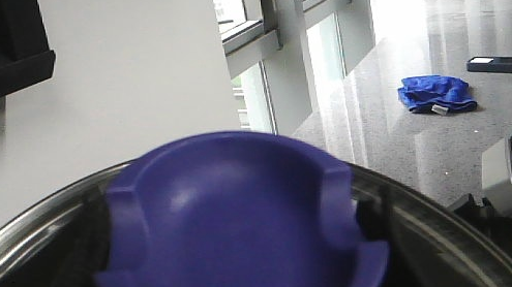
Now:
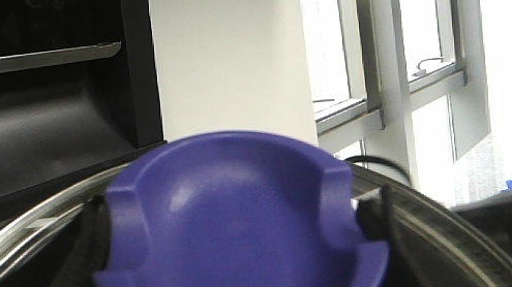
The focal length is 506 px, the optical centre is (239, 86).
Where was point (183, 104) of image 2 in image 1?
[69, 14]
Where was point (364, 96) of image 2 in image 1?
[260, 17]
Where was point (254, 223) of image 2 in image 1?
moved
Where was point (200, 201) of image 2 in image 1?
moved
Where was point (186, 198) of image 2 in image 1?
moved
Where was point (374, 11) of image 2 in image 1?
out of view
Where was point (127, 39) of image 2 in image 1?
out of view
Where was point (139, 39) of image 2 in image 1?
out of view
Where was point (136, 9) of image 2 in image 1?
out of view
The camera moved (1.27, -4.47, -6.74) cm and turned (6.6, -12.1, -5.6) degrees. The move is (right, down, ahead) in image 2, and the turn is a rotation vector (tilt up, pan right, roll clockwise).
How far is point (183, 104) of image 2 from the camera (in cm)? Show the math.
Match in image 1: (69, 14)
Lens distortion: small
Corrected for the turn = (69, 14) rotated by (-6.6, 12.1, 5.6) degrees = (187, 65)
Disparity in y = 65 - 104 = -39 px
Pixels from centre = 65 - 86 = -21 px
Depth = (focal length × move down - pixels from centre × move ahead) / disparity = (506 × (-4.47) - (-21) × (-6.74)) / (-39) = (-2261.82 - 141.54) / (-39) = -2403.36 / (-39) = 61.6 cm
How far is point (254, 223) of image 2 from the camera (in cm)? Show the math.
Match in image 1: it moved, so can't triangulate
Estimated depth ≈ 10.3 cm
